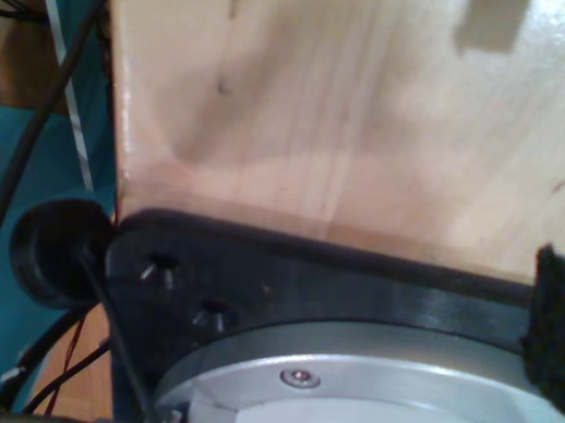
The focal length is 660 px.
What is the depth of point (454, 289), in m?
0.132
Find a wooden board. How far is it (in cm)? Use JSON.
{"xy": [374, 112], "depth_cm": 11.1}
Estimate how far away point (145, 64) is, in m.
0.113
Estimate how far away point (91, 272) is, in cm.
15.0
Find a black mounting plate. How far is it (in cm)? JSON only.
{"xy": [195, 280], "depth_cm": 14.6}
